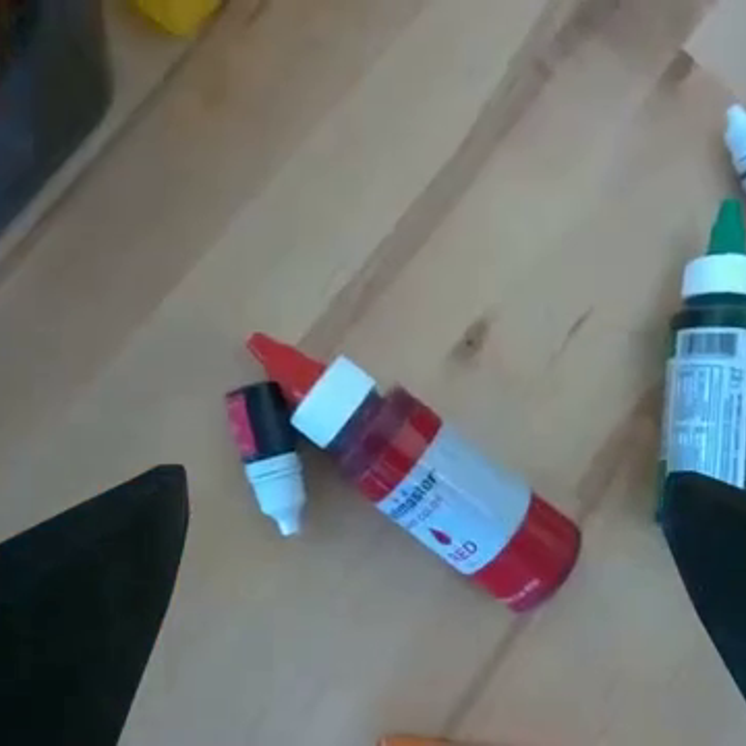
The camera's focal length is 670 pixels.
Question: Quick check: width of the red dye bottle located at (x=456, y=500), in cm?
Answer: around 3.3 cm

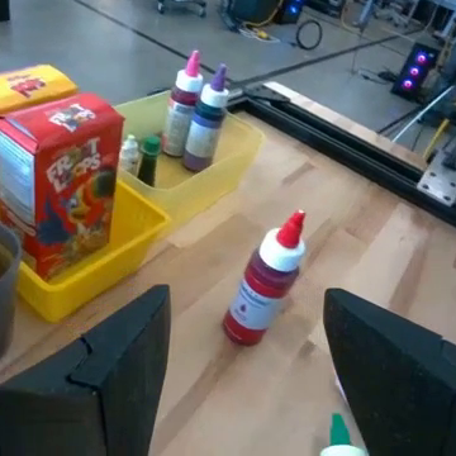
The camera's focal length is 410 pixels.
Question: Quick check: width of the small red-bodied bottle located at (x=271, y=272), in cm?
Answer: around 3.1 cm

